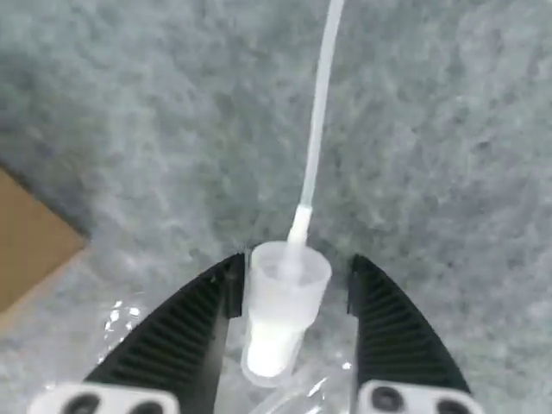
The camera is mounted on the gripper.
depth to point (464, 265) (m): 0.126
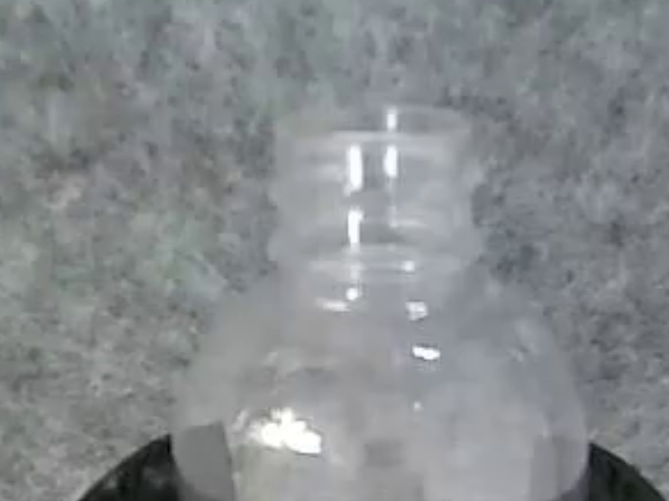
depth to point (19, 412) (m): 0.136
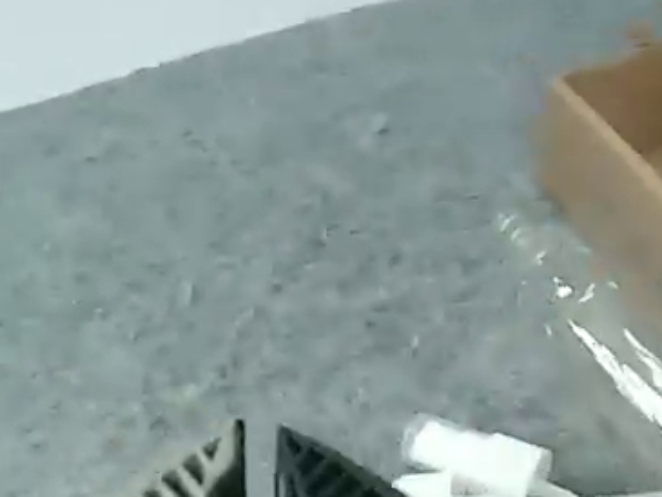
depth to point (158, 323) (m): 0.358
